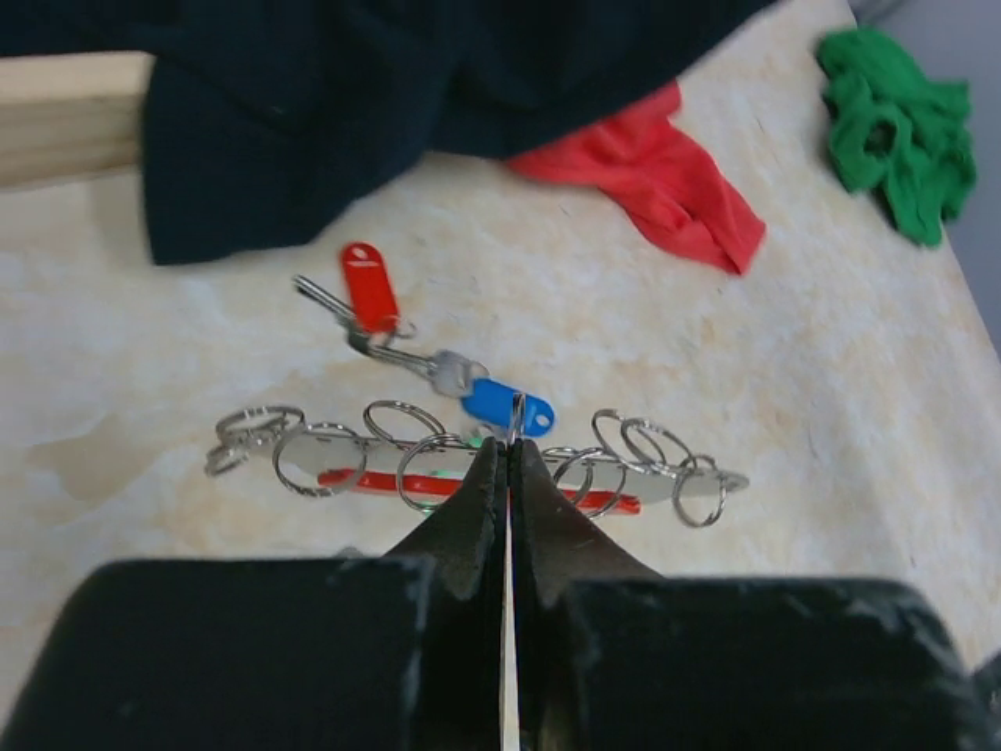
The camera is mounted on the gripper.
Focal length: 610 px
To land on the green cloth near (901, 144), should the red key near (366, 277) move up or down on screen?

Up.

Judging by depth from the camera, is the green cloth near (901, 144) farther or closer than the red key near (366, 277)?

Farther.

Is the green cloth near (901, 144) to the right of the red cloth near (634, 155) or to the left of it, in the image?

Right.

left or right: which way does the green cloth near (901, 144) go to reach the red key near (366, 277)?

Left.

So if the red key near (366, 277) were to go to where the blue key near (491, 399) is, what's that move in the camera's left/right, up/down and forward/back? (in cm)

Right by 6.0 centimetres / down by 5.9 centimetres / forward by 1.2 centimetres.

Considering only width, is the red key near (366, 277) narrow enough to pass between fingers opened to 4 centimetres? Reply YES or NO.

YES.

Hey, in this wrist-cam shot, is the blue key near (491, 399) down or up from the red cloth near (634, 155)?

Down.

